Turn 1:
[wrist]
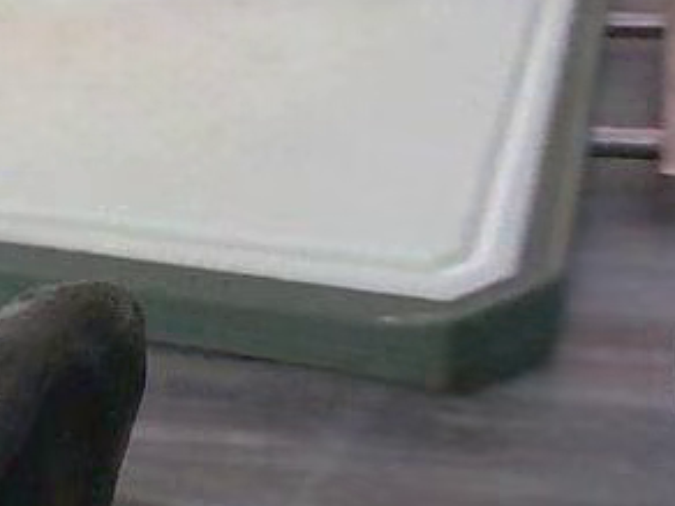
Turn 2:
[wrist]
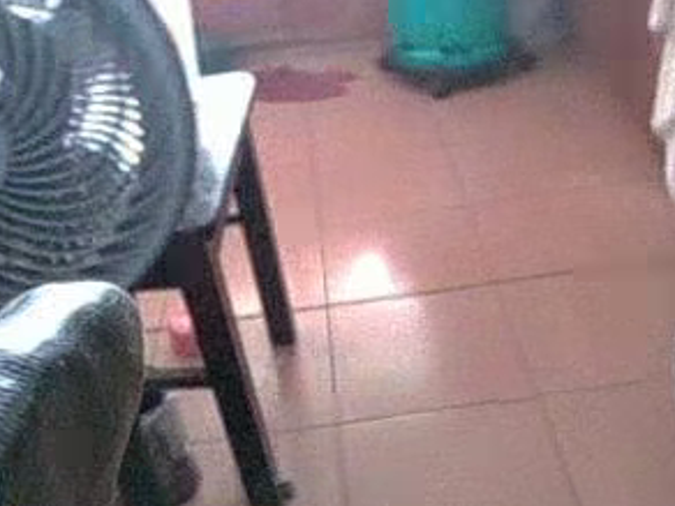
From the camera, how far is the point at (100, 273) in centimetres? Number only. 51.5
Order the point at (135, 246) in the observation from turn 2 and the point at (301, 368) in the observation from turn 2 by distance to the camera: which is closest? point at (135, 246) in the observation from turn 2
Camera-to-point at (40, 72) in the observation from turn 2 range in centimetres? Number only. 48.4
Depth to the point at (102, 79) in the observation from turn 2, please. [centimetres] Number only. 49.0
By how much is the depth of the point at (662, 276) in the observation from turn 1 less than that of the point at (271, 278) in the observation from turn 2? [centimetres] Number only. 104.3
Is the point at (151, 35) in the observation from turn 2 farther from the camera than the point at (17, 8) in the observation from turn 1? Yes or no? yes
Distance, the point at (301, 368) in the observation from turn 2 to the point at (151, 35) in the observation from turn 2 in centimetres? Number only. 86.5
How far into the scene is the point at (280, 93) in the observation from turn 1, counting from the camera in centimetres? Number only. 28.8
